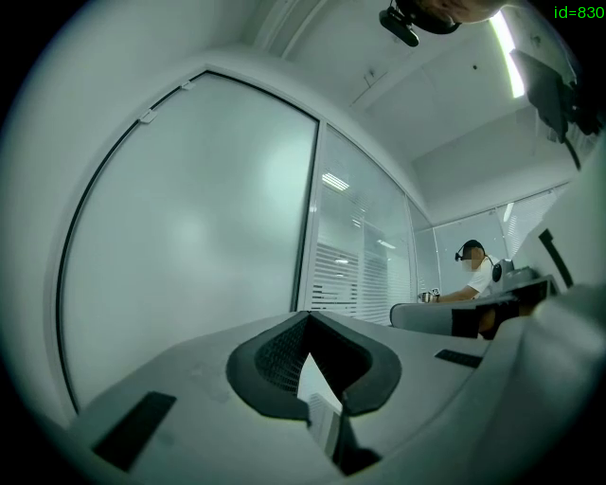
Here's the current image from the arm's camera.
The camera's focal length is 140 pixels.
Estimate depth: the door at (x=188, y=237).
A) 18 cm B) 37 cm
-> B
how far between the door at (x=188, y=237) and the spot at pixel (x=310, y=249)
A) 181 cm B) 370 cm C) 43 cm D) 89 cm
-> C
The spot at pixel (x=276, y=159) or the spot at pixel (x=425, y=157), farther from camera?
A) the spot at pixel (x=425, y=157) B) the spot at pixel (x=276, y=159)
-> A
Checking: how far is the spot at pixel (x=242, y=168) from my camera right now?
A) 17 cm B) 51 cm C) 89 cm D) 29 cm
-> B
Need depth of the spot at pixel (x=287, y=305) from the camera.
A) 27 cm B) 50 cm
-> B
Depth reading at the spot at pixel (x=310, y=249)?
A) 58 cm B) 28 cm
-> A
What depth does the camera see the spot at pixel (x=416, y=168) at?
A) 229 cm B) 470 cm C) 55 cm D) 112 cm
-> A
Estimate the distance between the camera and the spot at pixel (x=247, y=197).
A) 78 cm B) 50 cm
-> B
